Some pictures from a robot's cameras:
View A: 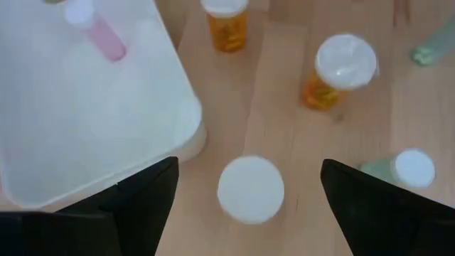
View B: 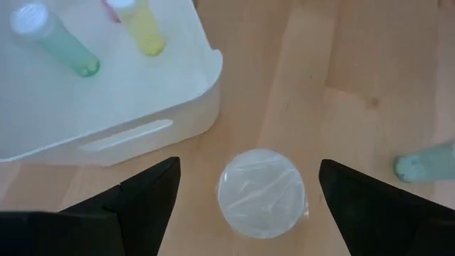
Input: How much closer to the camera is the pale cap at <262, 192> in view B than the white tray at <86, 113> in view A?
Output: 0.12 m
